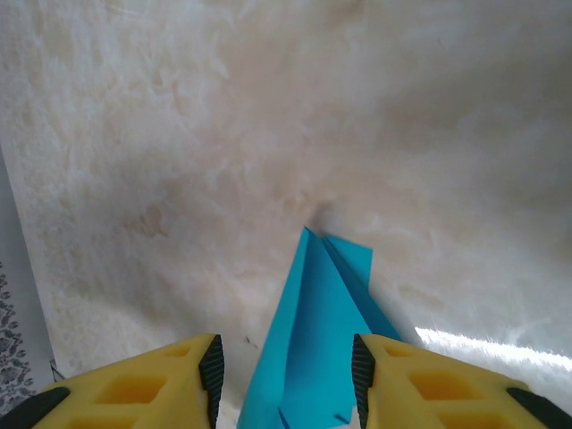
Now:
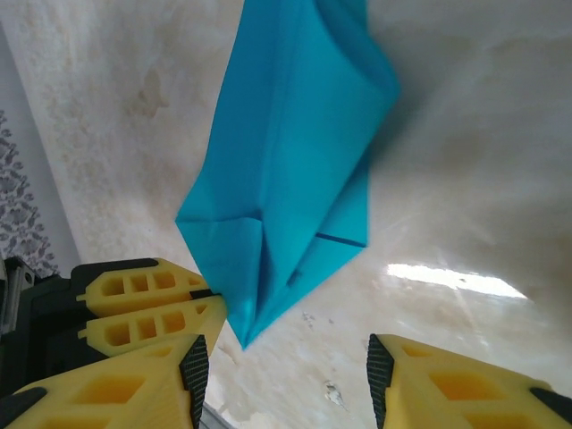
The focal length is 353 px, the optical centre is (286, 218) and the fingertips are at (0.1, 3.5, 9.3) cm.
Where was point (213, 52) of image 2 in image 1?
[213, 215]
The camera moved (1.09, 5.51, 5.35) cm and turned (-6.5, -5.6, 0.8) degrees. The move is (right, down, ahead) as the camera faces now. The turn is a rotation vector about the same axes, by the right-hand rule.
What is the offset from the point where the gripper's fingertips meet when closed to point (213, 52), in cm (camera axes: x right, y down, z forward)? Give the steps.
Same point in image 1: (213, 215)
Lens distortion: small
With the camera's turn undone = (213, 215) rotated by (6.5, 5.6, -0.8) degrees = (248, 176)
Parallax in y = 176 - 52 = 124 px
Pixels from centre = 176 - 218 = -42 px
Depth = (focal length * move down - pixels from centre * move ahead) / parallax = (353 * 5.51 - (-42) * 5.35) / 124 = (1945.03 - (-224.7)) / 124 = 2169.73 / 124 = 17.5 cm
Right of the camera = (x - centre x) * depth / focal length = (213 - 286) * 17.5 / 353 = -3.6 cm
Down from the camera = (y - centre y) * depth / focal length = (52 - 218) * 17.5 / 353 = -8.2 cm
Offset = (right, down, depth) - fingertips = (-3.6, -8.2, 17.5) - (0.1, 3.5, 9.3) = (-3.7, -11.7, 8.2) cm
Between the fingers? no
